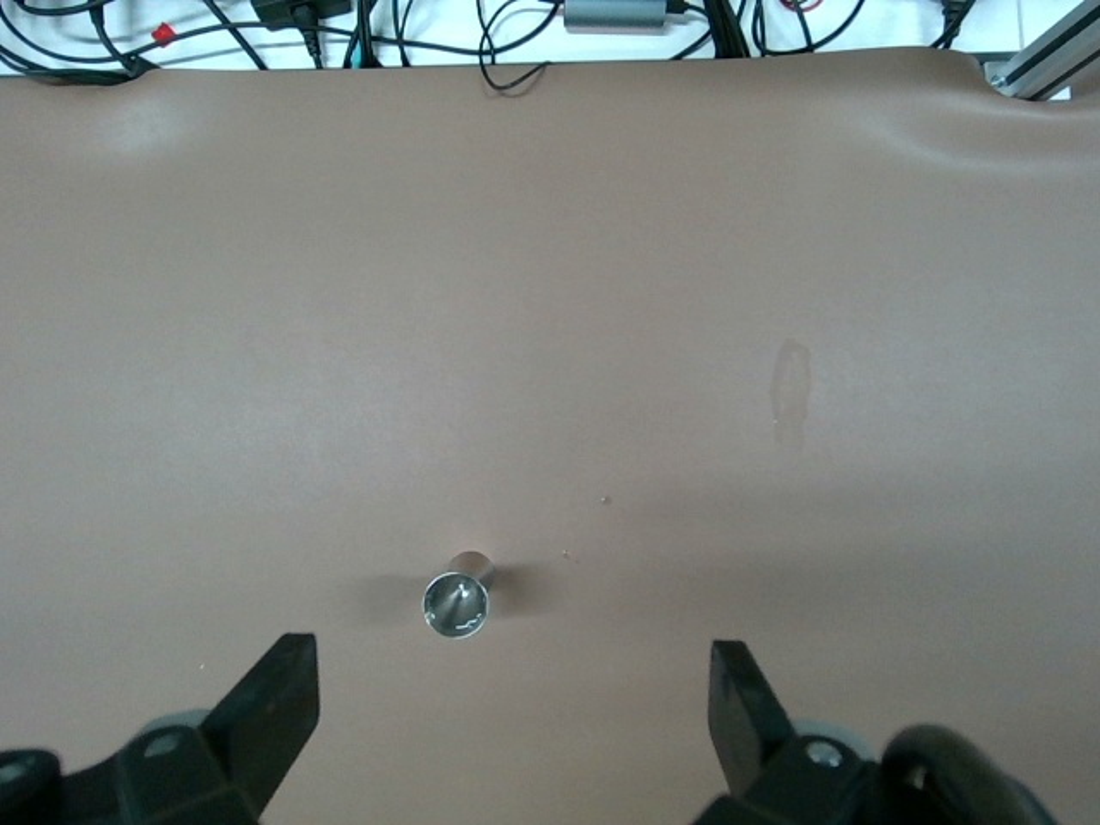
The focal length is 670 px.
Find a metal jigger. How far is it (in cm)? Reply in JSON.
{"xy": [456, 597], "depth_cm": 50.4}
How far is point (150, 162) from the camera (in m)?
0.61
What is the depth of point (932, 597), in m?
0.62
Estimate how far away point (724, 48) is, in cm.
63.4
